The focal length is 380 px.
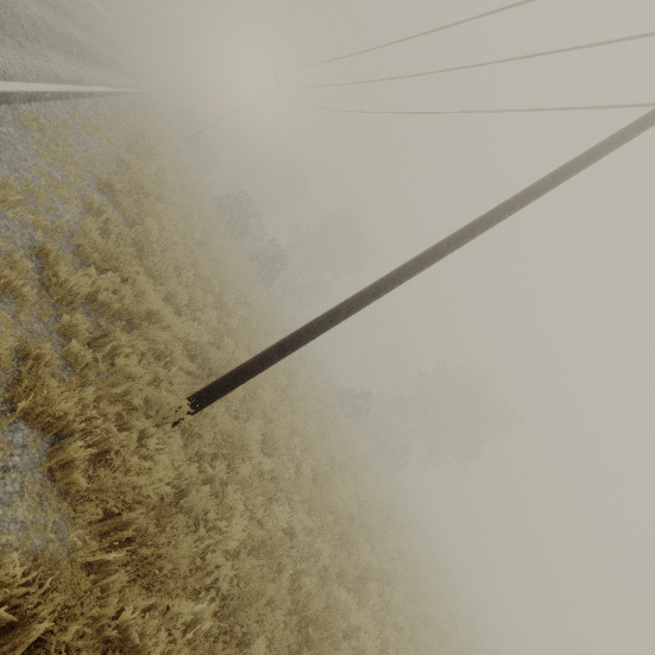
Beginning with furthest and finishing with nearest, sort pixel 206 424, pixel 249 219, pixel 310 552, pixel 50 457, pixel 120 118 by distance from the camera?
pixel 249 219 > pixel 120 118 > pixel 310 552 > pixel 206 424 > pixel 50 457

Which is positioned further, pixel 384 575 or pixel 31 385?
pixel 384 575

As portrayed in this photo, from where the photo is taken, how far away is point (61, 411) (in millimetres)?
3685

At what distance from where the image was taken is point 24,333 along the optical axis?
14.0 ft

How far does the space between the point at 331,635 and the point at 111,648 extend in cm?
365

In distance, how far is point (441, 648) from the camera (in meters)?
12.4

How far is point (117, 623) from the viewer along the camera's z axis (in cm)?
320

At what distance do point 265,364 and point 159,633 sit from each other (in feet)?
10.7

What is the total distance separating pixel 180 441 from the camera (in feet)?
17.8

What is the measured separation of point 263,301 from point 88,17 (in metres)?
26.7

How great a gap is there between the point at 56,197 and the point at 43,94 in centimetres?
451

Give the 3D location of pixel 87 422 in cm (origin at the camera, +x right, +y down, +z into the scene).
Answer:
(-265, 106, 421)

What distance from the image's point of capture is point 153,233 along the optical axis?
9.66 meters

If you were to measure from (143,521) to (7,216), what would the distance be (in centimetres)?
450

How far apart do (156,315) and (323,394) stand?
17912 mm

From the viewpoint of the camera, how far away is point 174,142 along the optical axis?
108 ft

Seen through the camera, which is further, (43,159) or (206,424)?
(43,159)

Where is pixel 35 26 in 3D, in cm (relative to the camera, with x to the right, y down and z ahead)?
(-902, -925, 1220)

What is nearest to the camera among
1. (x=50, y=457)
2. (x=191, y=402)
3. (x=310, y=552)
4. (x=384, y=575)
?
(x=50, y=457)

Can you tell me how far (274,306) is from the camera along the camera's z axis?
26220 mm
